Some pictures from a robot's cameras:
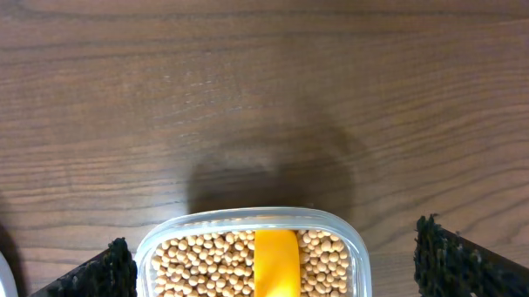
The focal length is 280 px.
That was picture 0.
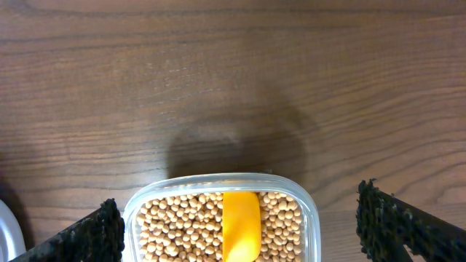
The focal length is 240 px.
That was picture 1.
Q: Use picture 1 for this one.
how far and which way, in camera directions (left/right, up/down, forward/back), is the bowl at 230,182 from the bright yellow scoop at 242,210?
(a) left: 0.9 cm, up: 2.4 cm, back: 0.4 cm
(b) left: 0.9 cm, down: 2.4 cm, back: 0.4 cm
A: (a) left: 0.9 cm, up: 2.4 cm, back: 0.4 cm
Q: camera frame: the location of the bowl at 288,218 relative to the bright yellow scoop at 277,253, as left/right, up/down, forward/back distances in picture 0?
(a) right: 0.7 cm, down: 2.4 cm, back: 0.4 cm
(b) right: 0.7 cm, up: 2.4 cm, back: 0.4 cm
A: (b) right: 0.7 cm, up: 2.4 cm, back: 0.4 cm
